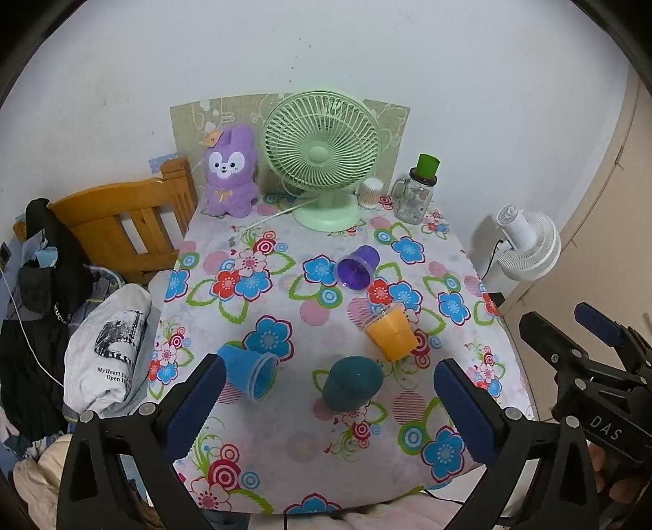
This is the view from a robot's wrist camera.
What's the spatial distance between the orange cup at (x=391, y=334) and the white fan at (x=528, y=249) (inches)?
28.0 in

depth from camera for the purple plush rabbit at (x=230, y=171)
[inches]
19.8 in

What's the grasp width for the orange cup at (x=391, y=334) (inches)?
2.6 in

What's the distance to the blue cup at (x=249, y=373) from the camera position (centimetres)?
29.8 cm

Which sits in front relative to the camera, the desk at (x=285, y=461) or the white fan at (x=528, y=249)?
The desk

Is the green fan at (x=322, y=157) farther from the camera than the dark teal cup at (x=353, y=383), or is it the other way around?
The green fan

